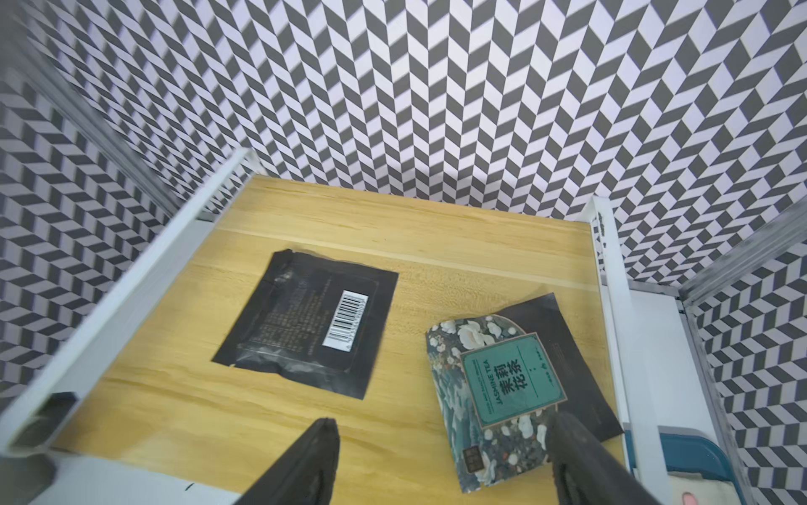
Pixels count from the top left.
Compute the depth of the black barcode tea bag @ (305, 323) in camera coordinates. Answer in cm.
17.2 cm

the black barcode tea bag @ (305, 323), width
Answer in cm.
9.0 cm

